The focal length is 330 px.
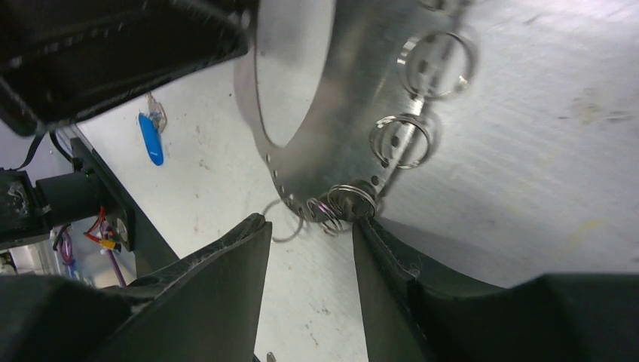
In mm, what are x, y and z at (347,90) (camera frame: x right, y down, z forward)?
(13, -39, 140)

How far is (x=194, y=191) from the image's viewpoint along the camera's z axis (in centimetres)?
26.3

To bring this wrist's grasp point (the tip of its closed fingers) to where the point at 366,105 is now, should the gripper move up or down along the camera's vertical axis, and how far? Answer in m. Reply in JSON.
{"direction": "up", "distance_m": 0.049}

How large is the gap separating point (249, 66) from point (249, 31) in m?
0.018

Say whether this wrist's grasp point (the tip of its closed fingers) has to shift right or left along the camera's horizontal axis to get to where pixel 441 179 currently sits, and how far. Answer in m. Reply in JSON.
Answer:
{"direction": "right", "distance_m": 0.049}

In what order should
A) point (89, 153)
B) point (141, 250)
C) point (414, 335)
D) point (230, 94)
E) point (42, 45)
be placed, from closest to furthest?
1. point (414, 335)
2. point (42, 45)
3. point (230, 94)
4. point (141, 250)
5. point (89, 153)

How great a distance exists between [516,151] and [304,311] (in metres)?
0.151

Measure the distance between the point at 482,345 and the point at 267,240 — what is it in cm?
11.7

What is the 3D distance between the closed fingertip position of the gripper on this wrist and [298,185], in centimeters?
3.1

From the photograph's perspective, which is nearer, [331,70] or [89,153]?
[331,70]

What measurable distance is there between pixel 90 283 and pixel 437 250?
82.3 cm

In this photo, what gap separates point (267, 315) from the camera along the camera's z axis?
0.767 feet

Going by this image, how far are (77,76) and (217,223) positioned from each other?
151 mm

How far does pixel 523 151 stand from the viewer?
0.101 metres

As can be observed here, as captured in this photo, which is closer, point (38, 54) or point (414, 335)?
point (414, 335)

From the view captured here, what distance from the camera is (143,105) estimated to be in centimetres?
29.0

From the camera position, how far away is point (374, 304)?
100 mm

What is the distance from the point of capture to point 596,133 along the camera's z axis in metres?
0.088

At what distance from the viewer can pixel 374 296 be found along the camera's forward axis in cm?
10.0

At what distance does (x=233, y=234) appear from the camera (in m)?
0.113

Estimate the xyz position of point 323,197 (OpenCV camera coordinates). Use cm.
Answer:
(0.3, 0.8, 16.4)

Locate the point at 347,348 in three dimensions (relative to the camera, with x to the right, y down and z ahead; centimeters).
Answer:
(1.7, 9.3, 18.2)

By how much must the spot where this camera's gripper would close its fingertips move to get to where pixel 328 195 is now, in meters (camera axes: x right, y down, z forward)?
(0.009, -0.011, 0.012)

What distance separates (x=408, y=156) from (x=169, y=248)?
0.288 metres

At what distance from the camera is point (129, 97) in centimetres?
12.5

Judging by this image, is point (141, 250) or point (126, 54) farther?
point (141, 250)

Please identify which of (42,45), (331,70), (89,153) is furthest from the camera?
(89,153)
